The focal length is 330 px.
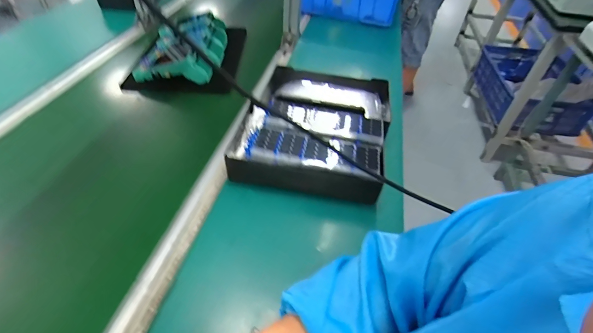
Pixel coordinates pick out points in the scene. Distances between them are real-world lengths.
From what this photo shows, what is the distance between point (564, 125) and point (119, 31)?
74.98 inches

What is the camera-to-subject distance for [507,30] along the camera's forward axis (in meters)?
2.338

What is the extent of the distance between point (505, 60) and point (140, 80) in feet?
6.483

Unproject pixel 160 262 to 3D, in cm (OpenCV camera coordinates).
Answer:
(-18.3, 12.9, 44.2)

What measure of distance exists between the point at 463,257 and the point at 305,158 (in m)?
0.273

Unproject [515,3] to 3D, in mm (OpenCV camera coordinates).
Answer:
(1344, -1001, 2020)

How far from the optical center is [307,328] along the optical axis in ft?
1.091

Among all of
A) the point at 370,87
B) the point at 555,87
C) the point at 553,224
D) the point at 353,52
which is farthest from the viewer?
the point at 555,87

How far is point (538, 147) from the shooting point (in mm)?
1489

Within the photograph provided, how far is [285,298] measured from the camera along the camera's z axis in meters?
0.350

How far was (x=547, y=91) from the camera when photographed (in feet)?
4.830

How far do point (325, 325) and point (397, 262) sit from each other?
3.79 inches

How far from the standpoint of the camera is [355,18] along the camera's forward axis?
1032mm

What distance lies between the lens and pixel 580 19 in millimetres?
1396

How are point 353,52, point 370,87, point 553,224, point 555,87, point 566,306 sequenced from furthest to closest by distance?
point 555,87, point 353,52, point 370,87, point 553,224, point 566,306

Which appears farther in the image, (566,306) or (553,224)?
(553,224)

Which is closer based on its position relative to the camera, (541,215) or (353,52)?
(541,215)

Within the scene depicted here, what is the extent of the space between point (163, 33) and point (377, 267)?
84.2 cm

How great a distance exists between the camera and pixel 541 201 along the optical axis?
9.23 inches

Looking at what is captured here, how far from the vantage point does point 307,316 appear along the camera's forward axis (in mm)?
335

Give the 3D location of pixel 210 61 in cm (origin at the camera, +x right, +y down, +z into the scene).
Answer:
(-20.8, -25.5, 79.9)

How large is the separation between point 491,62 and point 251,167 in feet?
6.012
